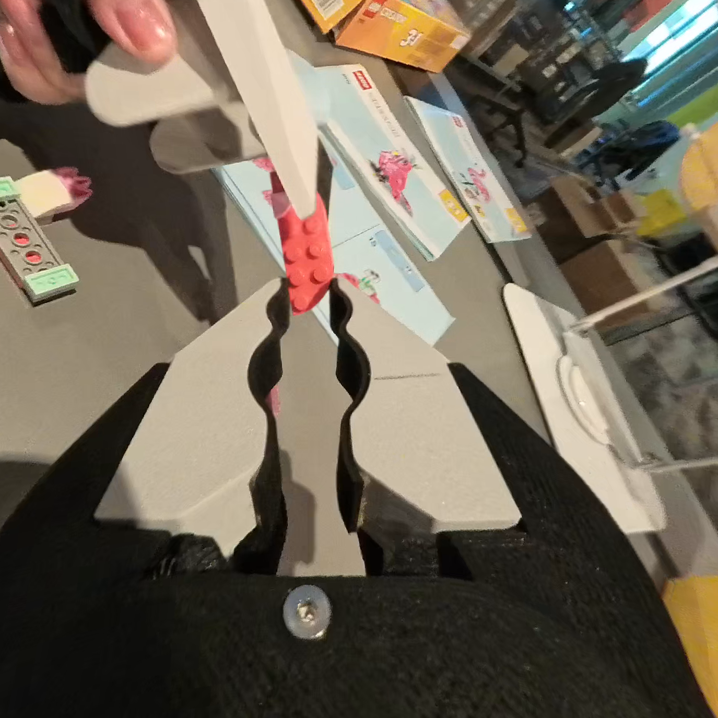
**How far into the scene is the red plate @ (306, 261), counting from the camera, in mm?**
133

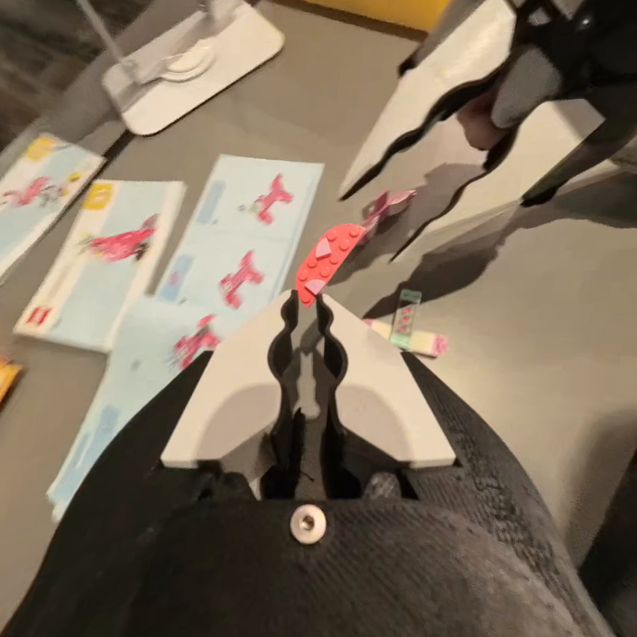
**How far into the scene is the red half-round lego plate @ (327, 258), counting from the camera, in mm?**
145

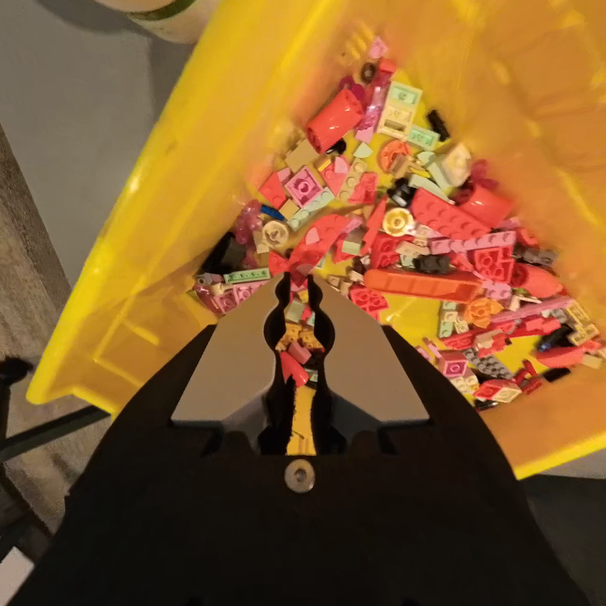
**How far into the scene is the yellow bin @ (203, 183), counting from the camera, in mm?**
84

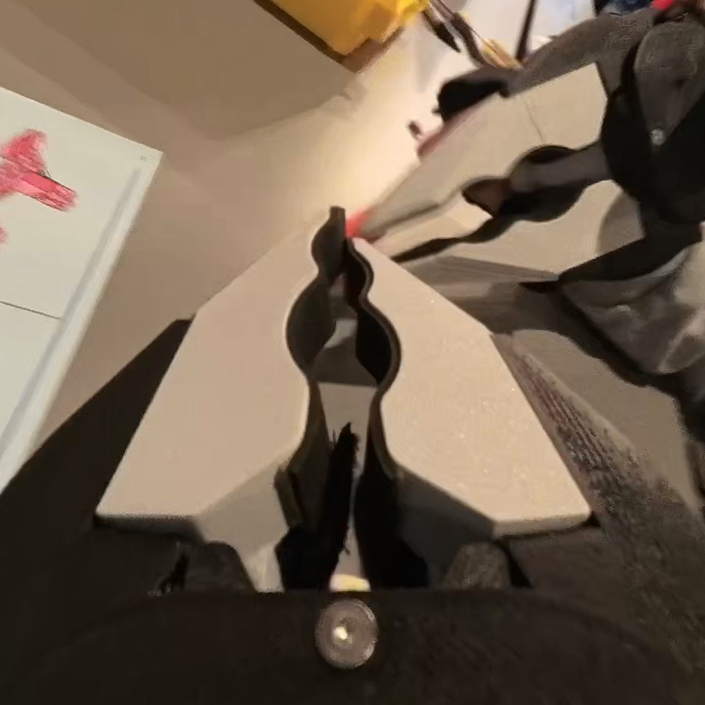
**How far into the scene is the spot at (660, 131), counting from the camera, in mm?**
172

